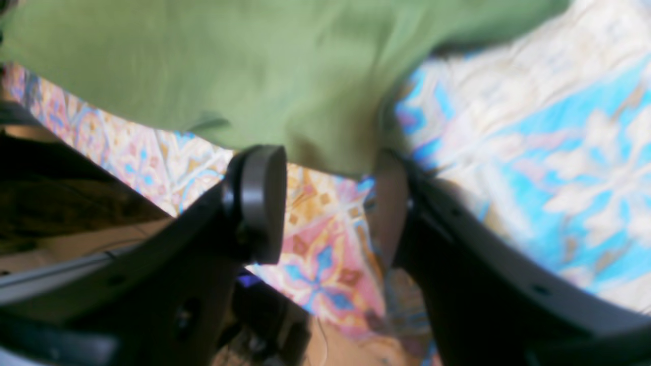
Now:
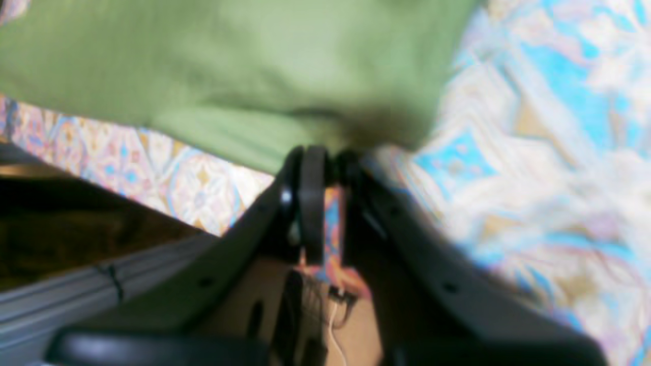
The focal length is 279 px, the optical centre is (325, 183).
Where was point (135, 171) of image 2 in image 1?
[152, 174]
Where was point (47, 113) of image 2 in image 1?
[70, 98]
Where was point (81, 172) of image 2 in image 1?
[101, 162]
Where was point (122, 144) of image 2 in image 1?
[143, 147]
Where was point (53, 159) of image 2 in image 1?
[74, 143]
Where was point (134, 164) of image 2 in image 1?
[151, 168]
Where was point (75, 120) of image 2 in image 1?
[100, 113]
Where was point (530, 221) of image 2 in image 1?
hidden
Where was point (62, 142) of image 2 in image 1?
[84, 129]
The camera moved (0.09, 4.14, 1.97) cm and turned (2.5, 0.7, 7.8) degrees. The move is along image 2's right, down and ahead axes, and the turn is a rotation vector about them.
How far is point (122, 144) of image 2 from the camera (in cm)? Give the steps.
Match in image 1: (143, 147)
Lens distortion: small
Without the rotation = (143, 147) rotated by (-2.5, -0.7, -7.8) degrees = (136, 184)
Parallax in y = 184 − 144 = 40 px
Pixels from centre = 184 − 183 = 1 px
Depth = (focal length × move down − pixels from centre × move ahead) ÷ parallax = (279 × 4.14 − 1 × 1.97) ÷ 40 = (1155.06 − 1.97) ÷ 40 = 1153.09 ÷ 40 = 28.8 cm
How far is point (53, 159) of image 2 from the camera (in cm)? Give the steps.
Match in image 1: (74, 143)
Lens distortion: small
Without the rotation = (74, 143) rotated by (-2.5, -0.7, -7.8) degrees = (66, 190)
Parallax in y = 190 − 159 = 31 px
Pixels from centre = 190 − 183 = 7 px
Depth = (focal length × move down − pixels from centre × move ahead) ÷ parallax = (279 × 4.14 − 7 × 1.97) ÷ 31 = (1155.06 − 13.79) ÷ 31 = 1141.27 ÷ 31 = 36.8 cm
